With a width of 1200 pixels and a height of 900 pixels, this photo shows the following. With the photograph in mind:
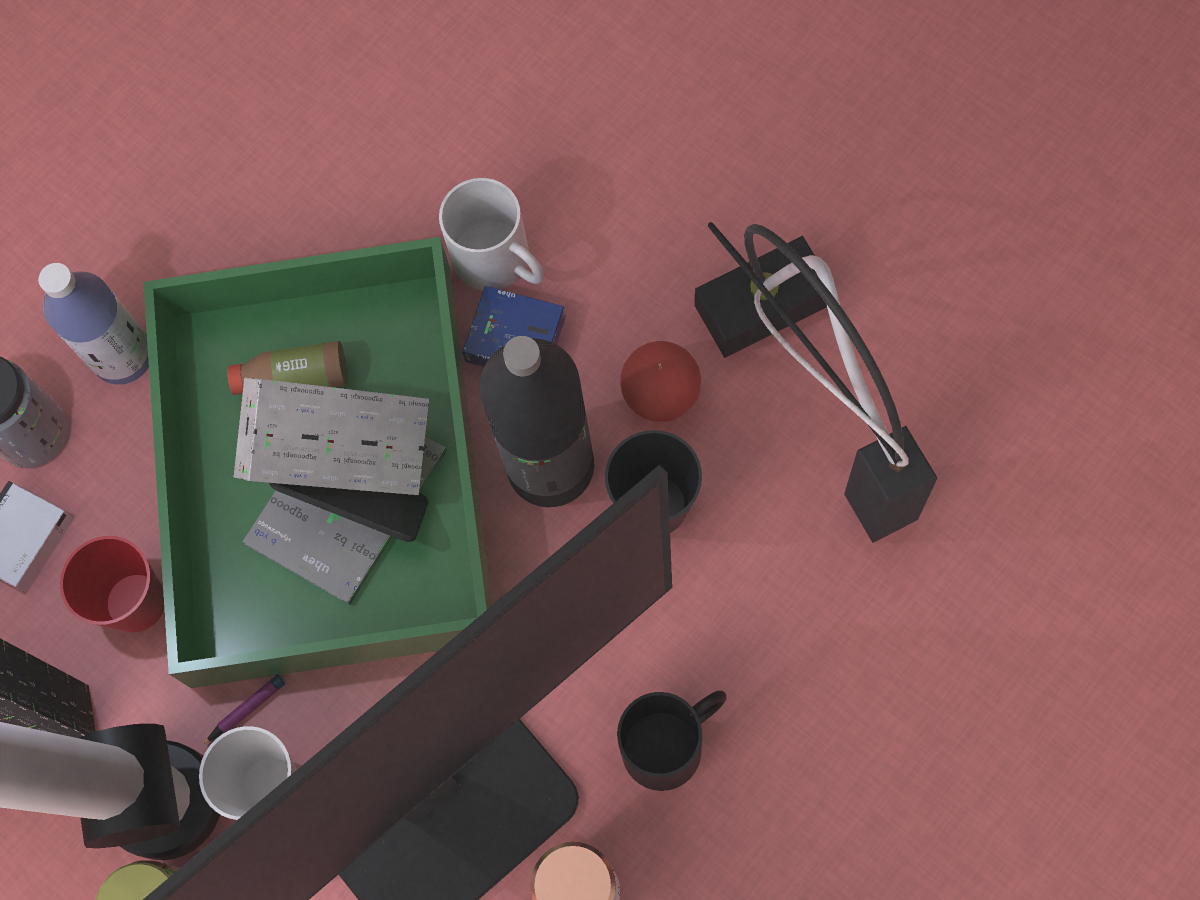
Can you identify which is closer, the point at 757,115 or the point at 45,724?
the point at 45,724

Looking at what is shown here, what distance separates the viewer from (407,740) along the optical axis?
1279 millimetres

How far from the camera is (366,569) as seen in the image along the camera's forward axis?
1.679 metres

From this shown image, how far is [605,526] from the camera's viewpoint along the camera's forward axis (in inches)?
47.47

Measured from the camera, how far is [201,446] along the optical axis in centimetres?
173.9

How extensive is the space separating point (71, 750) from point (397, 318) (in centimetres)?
58.7

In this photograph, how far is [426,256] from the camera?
68.30 inches

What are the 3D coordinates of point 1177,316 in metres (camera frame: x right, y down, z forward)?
(0.582, -0.134, 1.732)

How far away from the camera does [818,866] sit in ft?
5.201

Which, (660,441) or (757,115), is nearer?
(660,441)

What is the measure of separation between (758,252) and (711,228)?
184 millimetres

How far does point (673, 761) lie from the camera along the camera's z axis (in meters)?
1.617

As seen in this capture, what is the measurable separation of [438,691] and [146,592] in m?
0.481

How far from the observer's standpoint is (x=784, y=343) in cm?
154.4

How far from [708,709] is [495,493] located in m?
0.305

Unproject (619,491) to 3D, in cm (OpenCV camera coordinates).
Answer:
(1.9, 4.0, 166.3)

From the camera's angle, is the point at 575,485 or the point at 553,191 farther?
the point at 553,191
